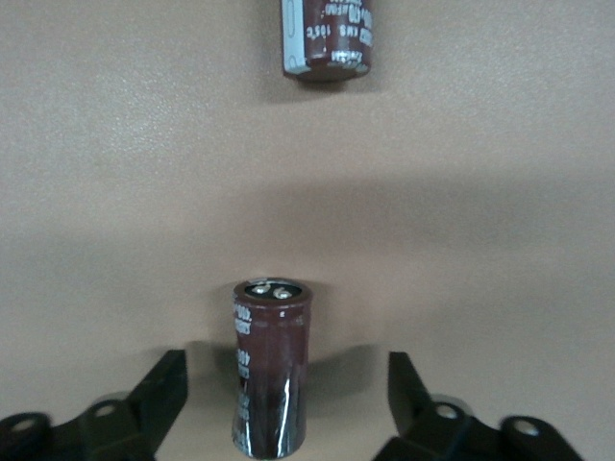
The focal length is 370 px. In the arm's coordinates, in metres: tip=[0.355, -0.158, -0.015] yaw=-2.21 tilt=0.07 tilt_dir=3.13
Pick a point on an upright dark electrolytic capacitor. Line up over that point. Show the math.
Upright dark electrolytic capacitor: pixel (271, 365)
Spot straight below the gripper: (287, 375)
Gap right in the image ≈ -0.003 m
Gap up in the image ≈ 0.021 m
Image right, in the arm's axes = (cos(yaw), sin(yaw)) = (cos(-2.21), sin(-2.21)) = (-0.597, -0.803)
Image up, in the arm's axes = (-sin(yaw), cos(yaw)) = (0.803, -0.597)
Move = gap right × image right + gap up × image up = -0.003 × (-0.597, -0.803) + 0.021 × (0.803, -0.597) = (0.019, -0.010) m
Goal = tip + move = (0.355, -0.158) + (0.019, -0.010) = (0.374, -0.168) m
Distance to move = √(0.019² + (-0.010)²) = 0.021 m
Lined up to begin with (within 0.02 m)? 0.021 ≥ 0.02, so no
